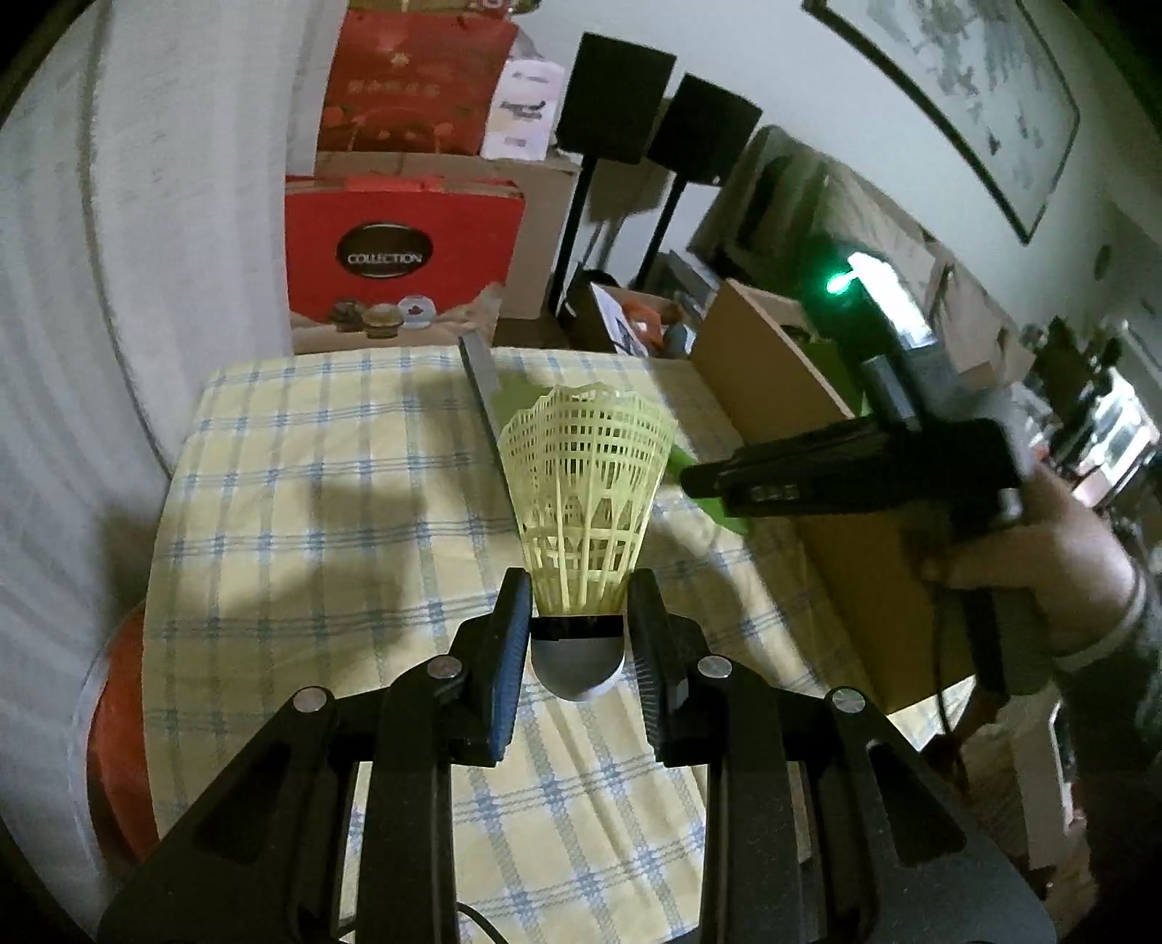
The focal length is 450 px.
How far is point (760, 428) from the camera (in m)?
0.337
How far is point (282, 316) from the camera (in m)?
0.359
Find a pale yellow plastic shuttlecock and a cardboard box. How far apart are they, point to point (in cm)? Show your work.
Pale yellow plastic shuttlecock: at (582, 457), depth ~ 11.7 cm
Cardboard box: at (546, 181), depth ~ 52.5 cm
Gap in the image plane ~ 39.3 cm
Depth gap = 52.5 - 11.7 = 40.8 cm
Straight-line distance = sqrt(gap in the image plane**2 + depth gap**2) = sqrt(39.3**2 + 40.8**2) = 56.6 cm
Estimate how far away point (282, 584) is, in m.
0.181
